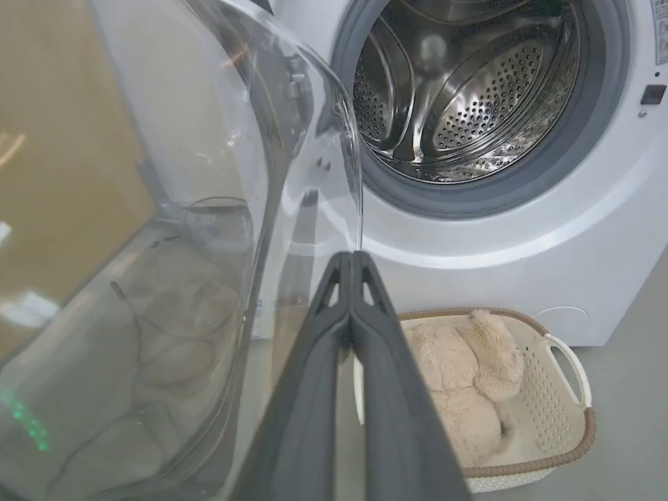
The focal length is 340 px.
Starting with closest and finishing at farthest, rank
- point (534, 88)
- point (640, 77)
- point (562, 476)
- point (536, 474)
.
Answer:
point (640, 77), point (536, 474), point (562, 476), point (534, 88)

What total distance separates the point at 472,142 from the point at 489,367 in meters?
0.504

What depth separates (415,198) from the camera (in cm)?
48.0

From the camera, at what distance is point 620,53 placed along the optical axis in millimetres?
327

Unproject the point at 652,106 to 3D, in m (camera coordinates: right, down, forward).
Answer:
(0.373, -0.170, 0.354)

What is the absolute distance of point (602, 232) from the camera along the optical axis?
44.7cm

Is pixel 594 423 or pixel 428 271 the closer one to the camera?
pixel 594 423

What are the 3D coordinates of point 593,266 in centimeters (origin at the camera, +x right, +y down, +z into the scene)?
(39.5, 2.5, 48.6)

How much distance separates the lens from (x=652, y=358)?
1.958 feet

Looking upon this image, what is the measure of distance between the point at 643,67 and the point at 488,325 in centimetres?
36.7

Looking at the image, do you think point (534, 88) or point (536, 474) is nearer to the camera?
point (536, 474)

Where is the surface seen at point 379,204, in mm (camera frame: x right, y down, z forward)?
(66, -67, 489)

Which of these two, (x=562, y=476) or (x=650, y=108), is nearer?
(x=650, y=108)

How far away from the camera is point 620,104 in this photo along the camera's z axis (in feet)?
1.190

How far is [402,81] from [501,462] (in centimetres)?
72.2

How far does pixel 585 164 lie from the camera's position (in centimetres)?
41.3

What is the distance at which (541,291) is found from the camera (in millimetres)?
530

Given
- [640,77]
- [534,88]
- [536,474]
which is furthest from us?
[534,88]

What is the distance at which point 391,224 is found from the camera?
0.508 m

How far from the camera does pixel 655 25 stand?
307 mm

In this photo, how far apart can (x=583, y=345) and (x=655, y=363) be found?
0.482 feet

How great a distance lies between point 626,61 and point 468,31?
39.0 centimetres

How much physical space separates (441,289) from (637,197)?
0.971 feet
